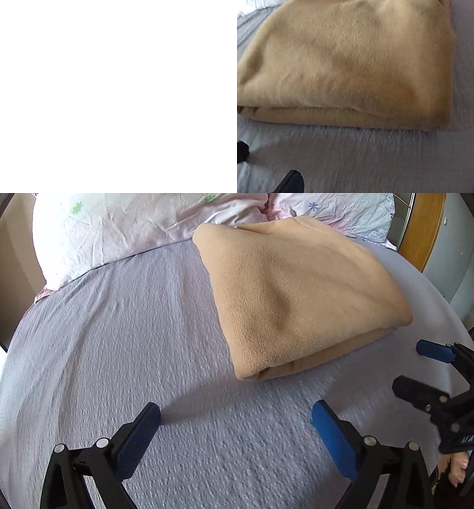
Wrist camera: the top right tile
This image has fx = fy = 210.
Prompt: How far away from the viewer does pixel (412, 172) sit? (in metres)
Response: ~0.126 metres

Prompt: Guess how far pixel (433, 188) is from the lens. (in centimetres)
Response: ~11.5 centimetres

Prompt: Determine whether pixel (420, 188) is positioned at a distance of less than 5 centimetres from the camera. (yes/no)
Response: no

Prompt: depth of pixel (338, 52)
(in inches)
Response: ~6.2 inches

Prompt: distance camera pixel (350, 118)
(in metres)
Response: ~0.154 metres

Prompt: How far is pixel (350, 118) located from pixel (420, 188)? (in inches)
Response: ~2.7 inches

